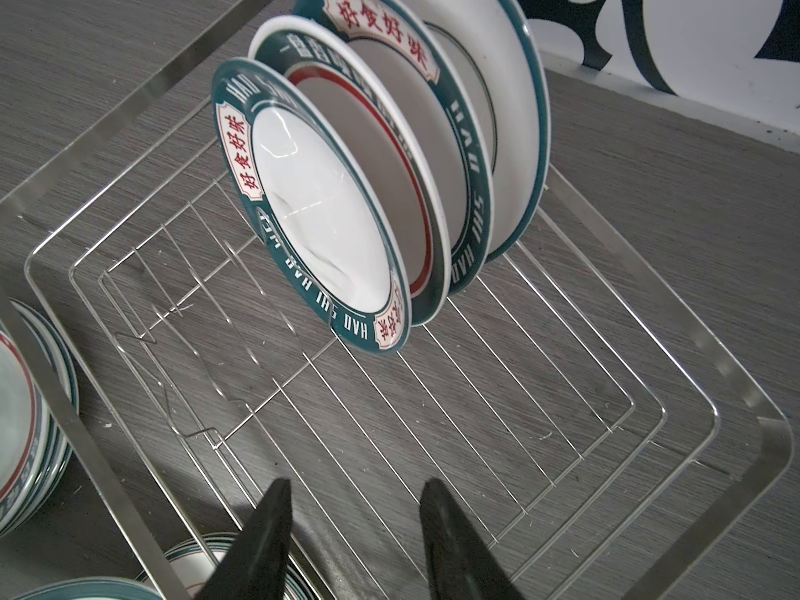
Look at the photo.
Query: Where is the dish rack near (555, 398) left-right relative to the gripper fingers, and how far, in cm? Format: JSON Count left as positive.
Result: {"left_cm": -17.4}
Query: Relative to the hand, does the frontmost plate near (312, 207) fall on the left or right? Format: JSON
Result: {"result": "left"}
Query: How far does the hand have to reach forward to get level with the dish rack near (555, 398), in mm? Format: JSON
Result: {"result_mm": 163}
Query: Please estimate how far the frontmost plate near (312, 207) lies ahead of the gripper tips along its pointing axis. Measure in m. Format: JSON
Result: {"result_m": 0.147}
